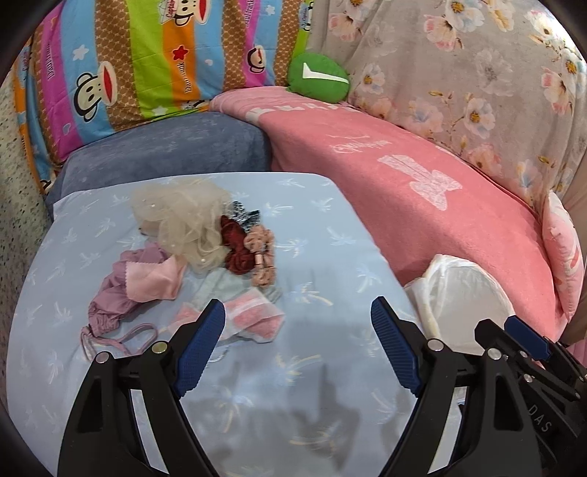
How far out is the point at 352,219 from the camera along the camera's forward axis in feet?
1.327

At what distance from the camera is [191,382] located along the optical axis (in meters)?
0.067

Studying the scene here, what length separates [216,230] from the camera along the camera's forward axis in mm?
263

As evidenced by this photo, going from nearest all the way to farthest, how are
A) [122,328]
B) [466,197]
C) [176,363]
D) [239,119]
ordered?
[176,363]
[122,328]
[466,197]
[239,119]

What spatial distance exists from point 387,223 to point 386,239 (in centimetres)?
3.9

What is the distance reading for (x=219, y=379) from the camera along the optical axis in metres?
0.183

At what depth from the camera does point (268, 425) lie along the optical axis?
0.518 feet

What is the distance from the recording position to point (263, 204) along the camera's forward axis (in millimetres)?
391

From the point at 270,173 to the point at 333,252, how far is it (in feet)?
0.803

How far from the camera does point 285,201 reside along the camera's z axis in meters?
0.408

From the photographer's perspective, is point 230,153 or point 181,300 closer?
point 181,300

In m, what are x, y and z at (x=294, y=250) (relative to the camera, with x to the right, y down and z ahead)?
(-0.006, 0.015, 0.325)

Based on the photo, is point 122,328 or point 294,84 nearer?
point 122,328

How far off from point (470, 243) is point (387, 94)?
0.922 m

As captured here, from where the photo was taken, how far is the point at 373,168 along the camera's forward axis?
1.591 feet

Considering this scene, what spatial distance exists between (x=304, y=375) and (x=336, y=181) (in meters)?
0.459

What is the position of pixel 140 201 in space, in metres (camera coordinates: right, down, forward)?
(-0.179, -0.044, 0.208)
